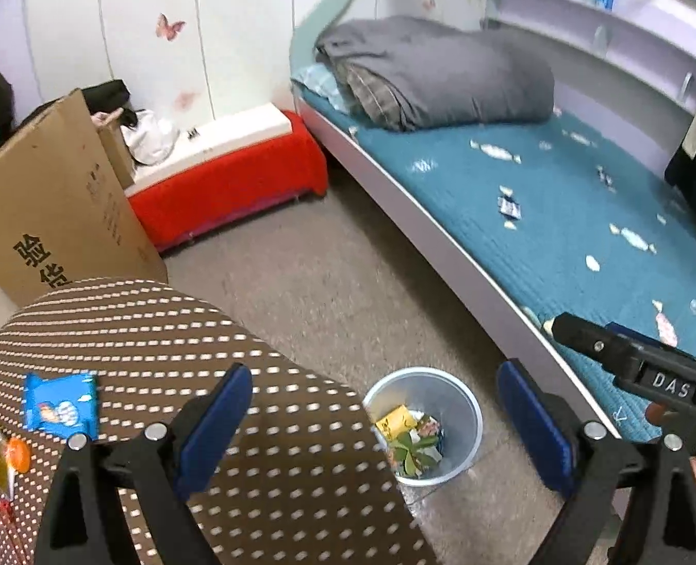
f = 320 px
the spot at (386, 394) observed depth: 26.3 in
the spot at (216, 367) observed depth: 7.1 in
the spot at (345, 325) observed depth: 39.6 in
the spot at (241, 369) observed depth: 4.3 in
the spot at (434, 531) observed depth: 23.8 in
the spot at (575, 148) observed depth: 36.0 in
